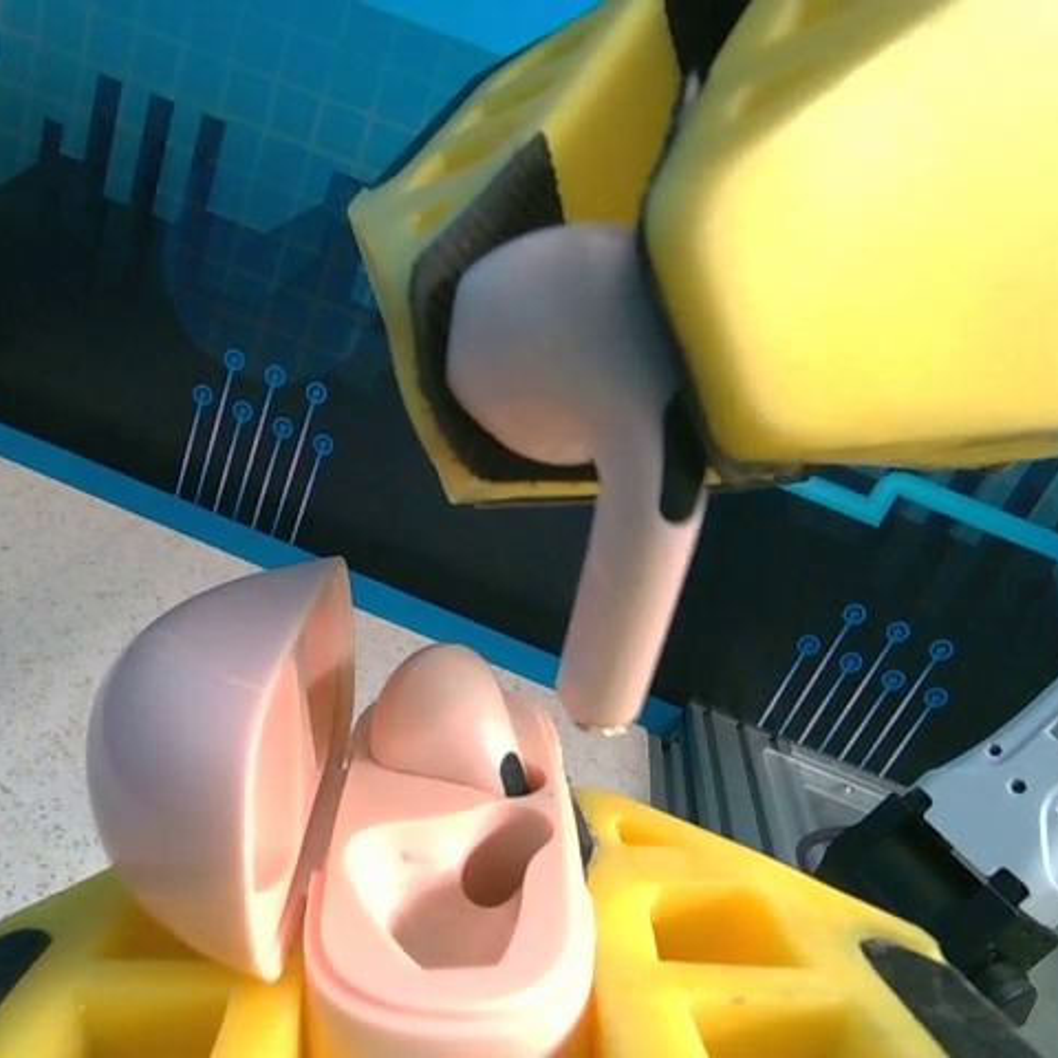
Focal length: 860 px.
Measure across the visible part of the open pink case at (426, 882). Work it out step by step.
Physical size ≈ 4.0 cm
Edge pixels: (142, 634), (582, 1018)
Apparent size = √((582 − 142)² + (1018 − 634)²) = 584 px
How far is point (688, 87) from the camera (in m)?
0.09
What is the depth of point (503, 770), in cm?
7.5
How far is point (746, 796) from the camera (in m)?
0.63
